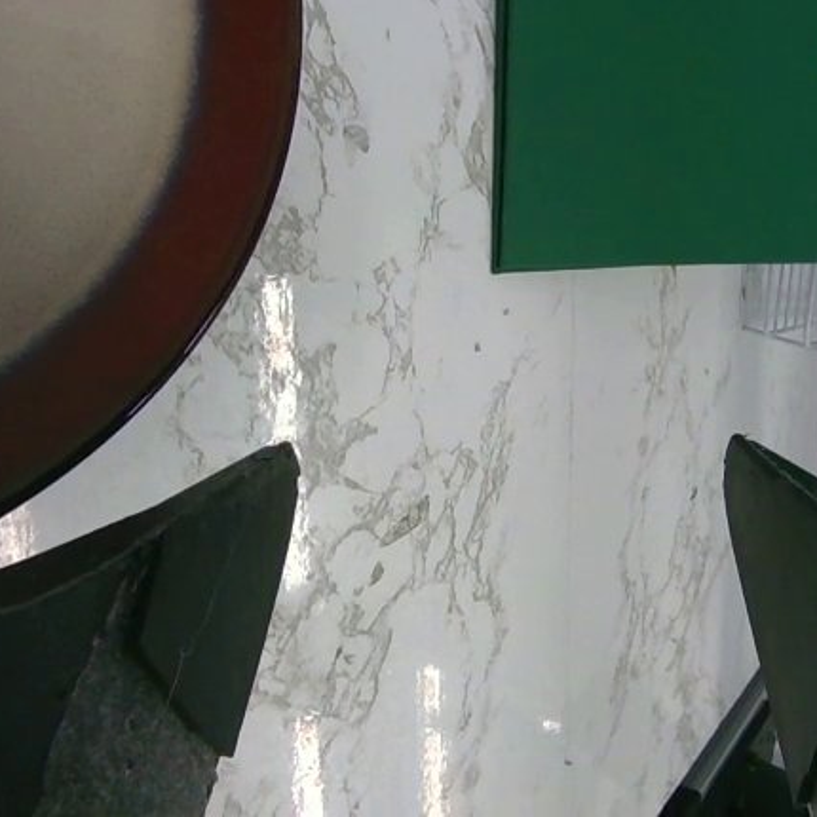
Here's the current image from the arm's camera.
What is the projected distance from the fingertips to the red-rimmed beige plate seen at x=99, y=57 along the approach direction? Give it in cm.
5.6 centimetres

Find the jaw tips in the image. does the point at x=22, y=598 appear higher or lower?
lower

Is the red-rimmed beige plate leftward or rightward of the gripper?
left

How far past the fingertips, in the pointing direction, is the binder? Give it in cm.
25.1 centimetres

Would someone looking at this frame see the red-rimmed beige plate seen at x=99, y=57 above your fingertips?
yes

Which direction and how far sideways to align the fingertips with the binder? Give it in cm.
right by 7.8 centimetres

